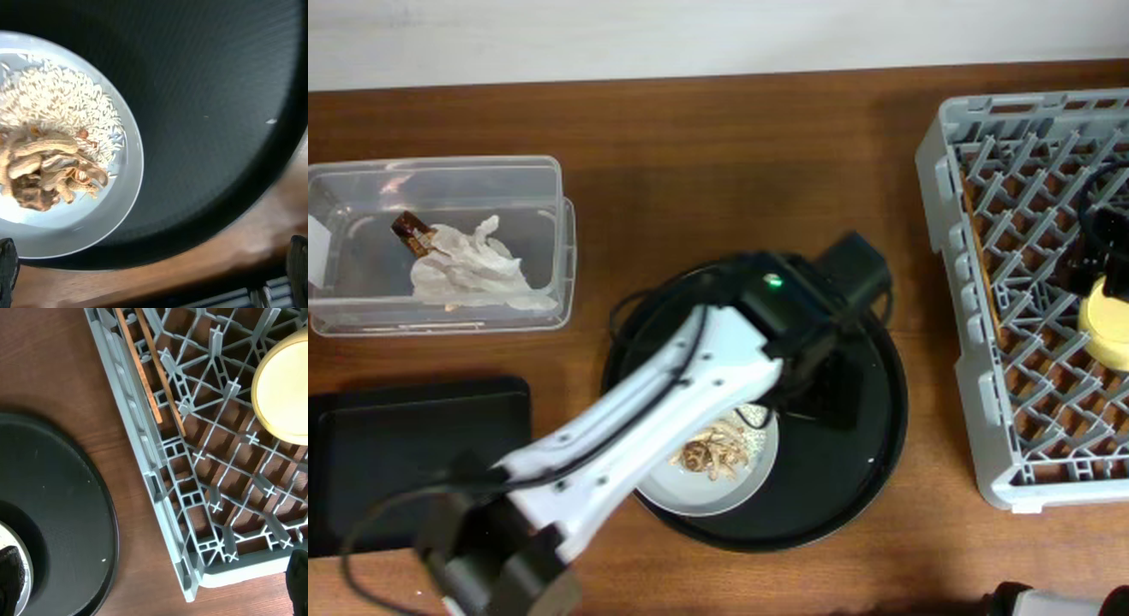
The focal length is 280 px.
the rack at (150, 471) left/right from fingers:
left 0.004 meters
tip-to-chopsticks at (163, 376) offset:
right 0.010 meters; up 0.025 meters; forward 0.281 meters
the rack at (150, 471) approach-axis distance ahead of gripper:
0.174 meters
